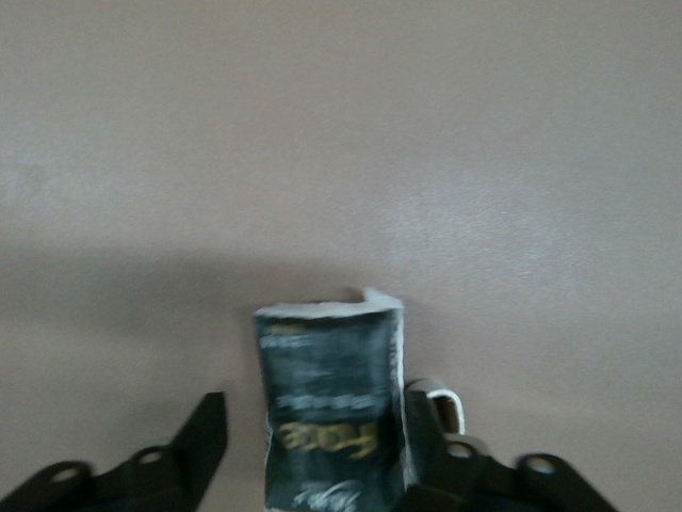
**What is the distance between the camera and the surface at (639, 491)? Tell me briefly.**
Close to 174 mm.

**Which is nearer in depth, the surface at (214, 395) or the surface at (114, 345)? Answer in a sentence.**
Pretty sure it's the surface at (214, 395).

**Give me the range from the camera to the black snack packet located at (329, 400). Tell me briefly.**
Depth: 144 mm.

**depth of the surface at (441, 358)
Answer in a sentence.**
That's 174 mm.

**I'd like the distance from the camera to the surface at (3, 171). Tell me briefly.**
Estimated at 171 mm.

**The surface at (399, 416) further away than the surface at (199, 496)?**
Yes

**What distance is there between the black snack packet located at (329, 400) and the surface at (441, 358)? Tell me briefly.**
Just about 56 mm.

